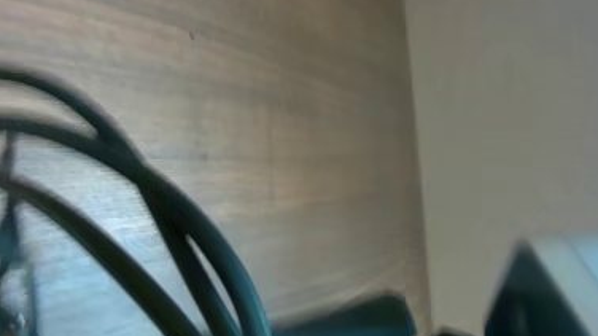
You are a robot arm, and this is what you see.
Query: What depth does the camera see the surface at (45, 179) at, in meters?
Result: 0.284 meters
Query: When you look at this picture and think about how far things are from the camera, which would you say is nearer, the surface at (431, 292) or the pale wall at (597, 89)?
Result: the pale wall at (597, 89)
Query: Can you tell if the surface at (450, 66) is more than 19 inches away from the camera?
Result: yes
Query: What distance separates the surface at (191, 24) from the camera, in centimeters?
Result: 41.1 centimeters
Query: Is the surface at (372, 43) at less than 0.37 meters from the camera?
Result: no
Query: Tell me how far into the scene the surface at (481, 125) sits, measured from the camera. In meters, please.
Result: 0.843 meters
